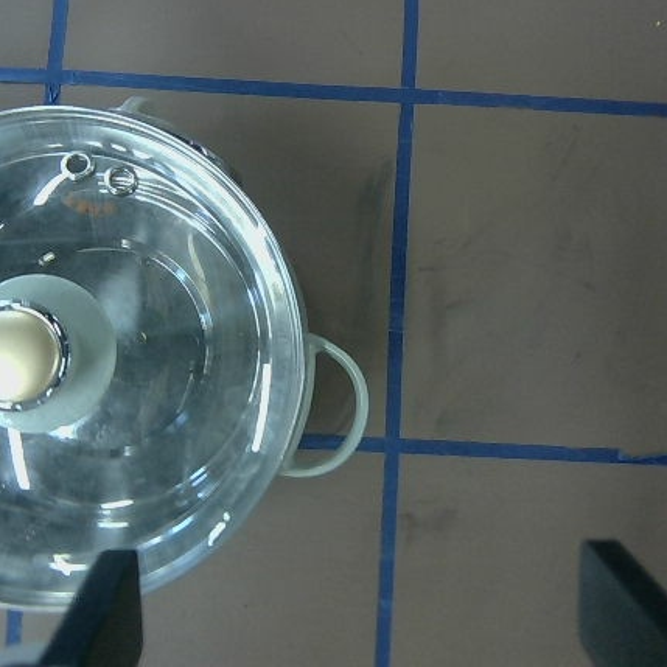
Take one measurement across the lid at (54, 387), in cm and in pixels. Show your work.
True size ≈ 24.0 cm
Opposite edges: (54, 108), (54, 607)
Size in pixels = 607 − 108 = 499 px
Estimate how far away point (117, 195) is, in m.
0.387
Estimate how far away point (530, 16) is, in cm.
49.7
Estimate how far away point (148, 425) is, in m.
0.410
